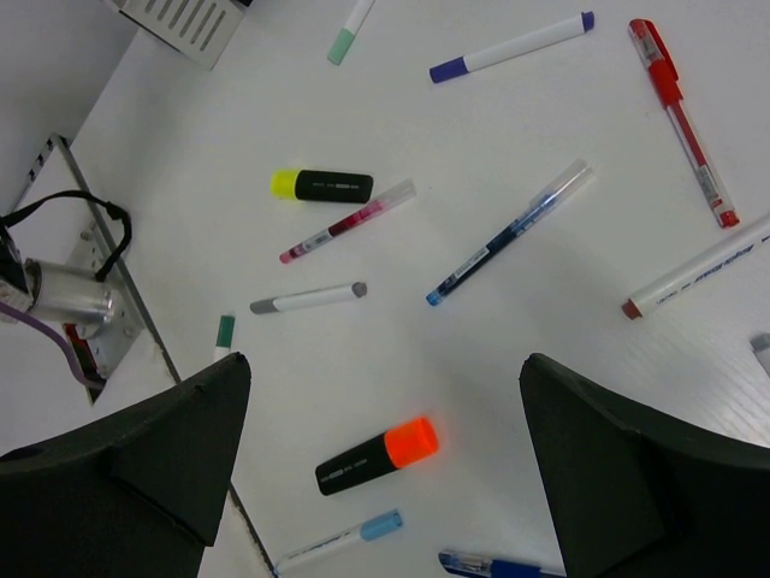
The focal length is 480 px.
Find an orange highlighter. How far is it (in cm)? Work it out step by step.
Position in the image: (410, 442)
Edges: (368, 441), (383, 475)
Apparent size = √((383 − 368)² + (475 − 441)²) = 37 px
True size ≈ 2.6 cm
Distance = focal length × true size ÷ apparent size = 480 × 2.6 ÷ 37 = 33.7 cm
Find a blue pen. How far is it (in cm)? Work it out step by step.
Position in the image: (575, 175)
Edges: (428, 302), (587, 166)
Apparent size = √((587 − 428)² + (302 − 166)²) = 209 px
True size ≈ 14.0 cm
Distance = focal length × true size ÷ apparent size = 480 × 14.0 ÷ 209 = 32.2 cm
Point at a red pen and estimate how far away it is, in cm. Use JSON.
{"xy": [653, 53], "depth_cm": 29.2}
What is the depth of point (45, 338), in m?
0.634
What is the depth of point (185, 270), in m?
0.507
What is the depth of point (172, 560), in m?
0.095
